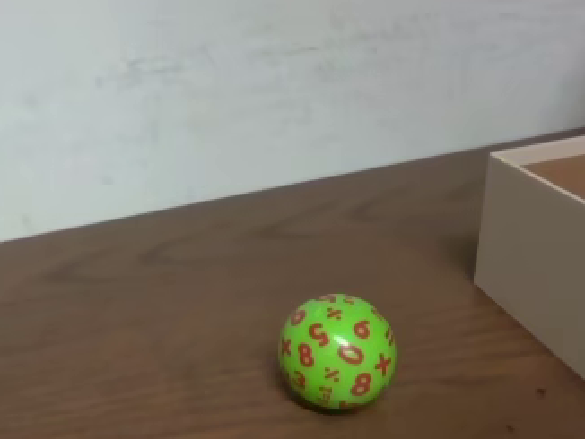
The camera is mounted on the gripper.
Prompt: Width across the green numbered ball, please. Round it. Tell me briefly.
Response: About 6 centimeters across.

